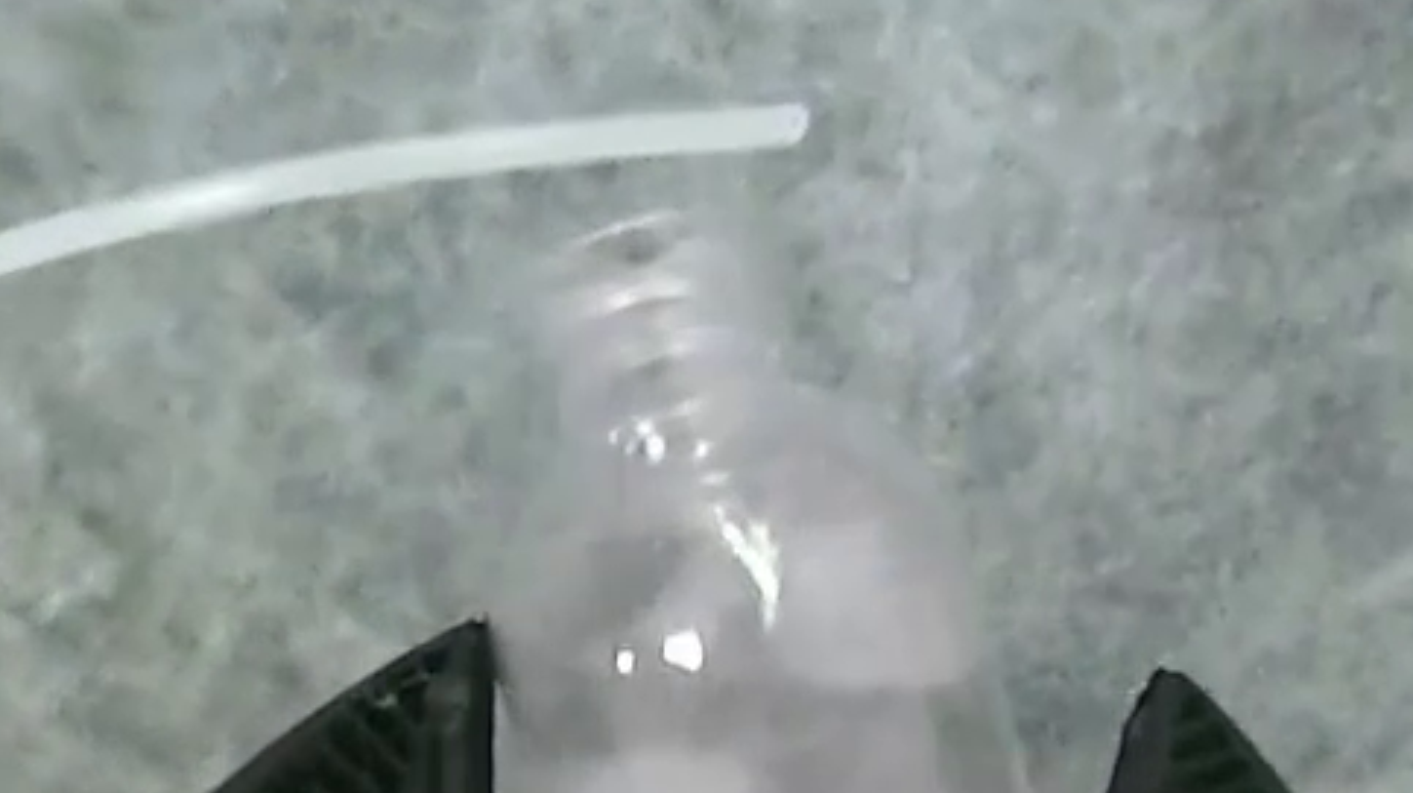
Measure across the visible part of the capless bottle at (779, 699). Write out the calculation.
True size ~ 5.1 cm
Edge pixels: (529, 768), (981, 644)
Apparent size = sqrt((981 - 529)**2 + (768 - 644)**2) = 469 px
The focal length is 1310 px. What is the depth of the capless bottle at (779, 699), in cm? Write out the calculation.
Depth = focal length * true size / apparent size = 1310 * 5.1 / 469 = 14.2 cm
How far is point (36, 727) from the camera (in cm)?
13.6
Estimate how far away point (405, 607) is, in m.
0.136
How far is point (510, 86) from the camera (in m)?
0.118
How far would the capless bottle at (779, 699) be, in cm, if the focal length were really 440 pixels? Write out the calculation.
Depth = focal length * true size / apparent size = 440 * 5.1 / 469 = 4.8 cm
